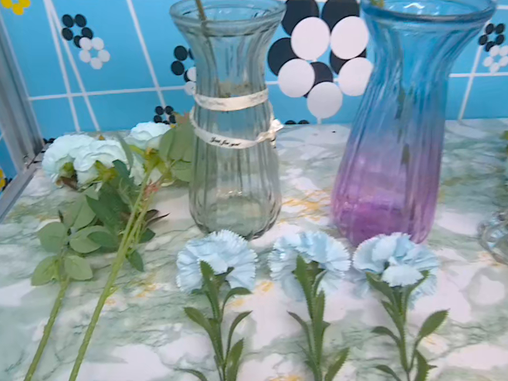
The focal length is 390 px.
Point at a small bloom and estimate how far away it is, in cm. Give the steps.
Position in the image: (222, 249)
Endpoints: (176, 261), (255, 259)
Apparent size = √((255 - 176)² + (261 - 259)²) = 79 px
Real size ≈ 7.5 cm
Depth = focal length · real size / apparent size = 390 · 7.5 / 79 = 37.0 cm
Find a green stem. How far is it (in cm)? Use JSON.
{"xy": [65, 281], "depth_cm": 38.6}
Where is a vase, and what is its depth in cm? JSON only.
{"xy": [425, 22], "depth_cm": 28.3}
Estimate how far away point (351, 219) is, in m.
0.41
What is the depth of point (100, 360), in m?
0.33
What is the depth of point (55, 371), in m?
0.32
